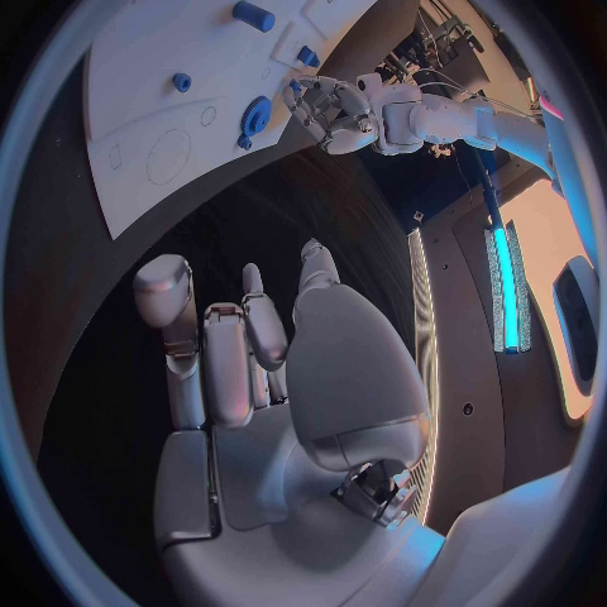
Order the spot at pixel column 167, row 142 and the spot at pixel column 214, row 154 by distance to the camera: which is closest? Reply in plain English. That's the spot at pixel column 167, row 142.
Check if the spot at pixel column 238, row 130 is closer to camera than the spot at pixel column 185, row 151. Nope
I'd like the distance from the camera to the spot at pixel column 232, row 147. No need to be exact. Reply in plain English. That's 21 cm.
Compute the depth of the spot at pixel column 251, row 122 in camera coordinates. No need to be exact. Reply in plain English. 19 cm from the camera.
